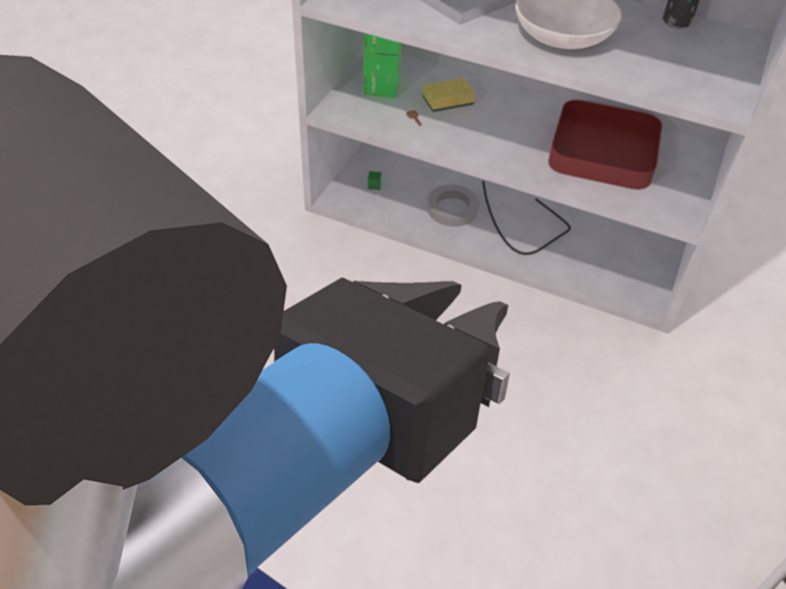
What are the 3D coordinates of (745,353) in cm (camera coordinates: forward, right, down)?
(157.9, 69.3, 11.7)

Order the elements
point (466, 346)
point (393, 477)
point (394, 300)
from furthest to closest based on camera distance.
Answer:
point (393, 477) > point (394, 300) > point (466, 346)

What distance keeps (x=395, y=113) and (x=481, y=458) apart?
2.351 ft

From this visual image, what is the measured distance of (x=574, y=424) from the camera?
4.773ft

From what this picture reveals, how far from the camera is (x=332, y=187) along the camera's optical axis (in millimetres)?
1846

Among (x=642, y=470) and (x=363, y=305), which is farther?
(x=642, y=470)

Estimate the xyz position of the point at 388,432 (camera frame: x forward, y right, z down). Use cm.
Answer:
(29.9, -0.2, 5.1)

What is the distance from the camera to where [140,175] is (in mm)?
174

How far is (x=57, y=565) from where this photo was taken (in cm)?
18.6

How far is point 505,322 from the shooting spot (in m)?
1.61

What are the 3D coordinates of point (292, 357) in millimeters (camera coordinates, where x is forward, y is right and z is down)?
(298, -37, 23)

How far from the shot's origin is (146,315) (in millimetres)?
169

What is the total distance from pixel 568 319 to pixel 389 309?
133.9cm

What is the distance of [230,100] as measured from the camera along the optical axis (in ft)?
6.87

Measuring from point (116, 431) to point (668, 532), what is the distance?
129.7 centimetres

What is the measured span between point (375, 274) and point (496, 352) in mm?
1363

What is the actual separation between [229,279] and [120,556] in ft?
0.28

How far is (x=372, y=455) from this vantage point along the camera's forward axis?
0.29 meters

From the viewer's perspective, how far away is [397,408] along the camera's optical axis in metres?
0.30

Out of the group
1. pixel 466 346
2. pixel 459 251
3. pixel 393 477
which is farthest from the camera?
pixel 459 251

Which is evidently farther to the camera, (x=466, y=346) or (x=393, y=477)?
(x=393, y=477)

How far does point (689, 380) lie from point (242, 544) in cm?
142.9
